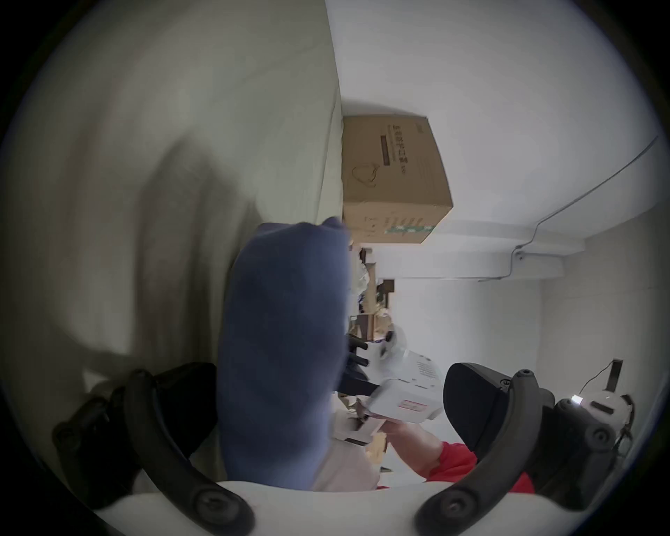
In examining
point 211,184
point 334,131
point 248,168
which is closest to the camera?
point 211,184

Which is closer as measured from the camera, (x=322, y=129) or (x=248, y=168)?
(x=248, y=168)

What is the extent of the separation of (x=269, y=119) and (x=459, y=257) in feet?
12.046

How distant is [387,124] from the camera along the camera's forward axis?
2.820ft

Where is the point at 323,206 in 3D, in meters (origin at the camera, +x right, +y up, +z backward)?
(-0.023, 0.120, -0.369)

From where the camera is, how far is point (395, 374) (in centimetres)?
21.3

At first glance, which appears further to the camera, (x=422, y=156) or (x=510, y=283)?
(x=510, y=283)

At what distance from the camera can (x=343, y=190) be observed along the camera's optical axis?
0.793 meters

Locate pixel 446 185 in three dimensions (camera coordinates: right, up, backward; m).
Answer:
(0.502, 0.380, -0.757)

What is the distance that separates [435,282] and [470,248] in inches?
33.11

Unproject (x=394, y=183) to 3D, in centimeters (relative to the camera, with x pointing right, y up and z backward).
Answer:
(25.5, 37.1, -78.2)

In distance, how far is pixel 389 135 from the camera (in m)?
0.841

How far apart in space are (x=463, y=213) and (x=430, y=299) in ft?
5.394

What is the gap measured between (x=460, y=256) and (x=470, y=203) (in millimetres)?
1618

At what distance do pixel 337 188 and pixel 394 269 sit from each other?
2.721m

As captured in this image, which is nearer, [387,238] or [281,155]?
[281,155]

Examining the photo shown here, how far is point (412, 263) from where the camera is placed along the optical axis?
3129 millimetres

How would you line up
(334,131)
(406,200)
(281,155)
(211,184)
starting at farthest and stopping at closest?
(406,200)
(334,131)
(281,155)
(211,184)

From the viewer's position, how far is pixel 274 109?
0.119m

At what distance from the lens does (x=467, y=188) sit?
145.4 cm

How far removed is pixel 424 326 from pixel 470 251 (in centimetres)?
157.8

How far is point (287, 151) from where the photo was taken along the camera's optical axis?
16.0cm

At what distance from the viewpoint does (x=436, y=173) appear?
77.4 cm
